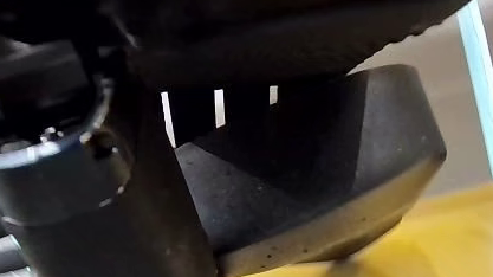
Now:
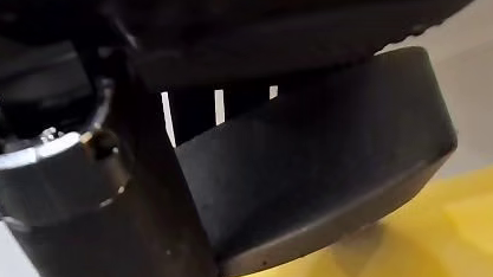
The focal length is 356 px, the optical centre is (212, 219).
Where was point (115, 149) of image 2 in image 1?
on the gripper
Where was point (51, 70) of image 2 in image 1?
on the gripper
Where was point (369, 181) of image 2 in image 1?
on the gripper
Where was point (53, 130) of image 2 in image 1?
on the gripper
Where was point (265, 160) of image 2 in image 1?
moved
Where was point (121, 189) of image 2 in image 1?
on the gripper
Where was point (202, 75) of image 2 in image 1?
on the gripper
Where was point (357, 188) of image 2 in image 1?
on the gripper
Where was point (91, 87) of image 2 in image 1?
on the gripper
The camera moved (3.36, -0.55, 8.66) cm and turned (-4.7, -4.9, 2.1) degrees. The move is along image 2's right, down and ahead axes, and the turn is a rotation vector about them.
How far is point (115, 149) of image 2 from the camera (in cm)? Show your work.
Match in image 1: it moves with the camera, so can't triangulate
Depth ≈ 5.6 cm
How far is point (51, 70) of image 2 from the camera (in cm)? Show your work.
Match in image 1: it moves with the camera, so can't triangulate
Depth ≈ 5.5 cm
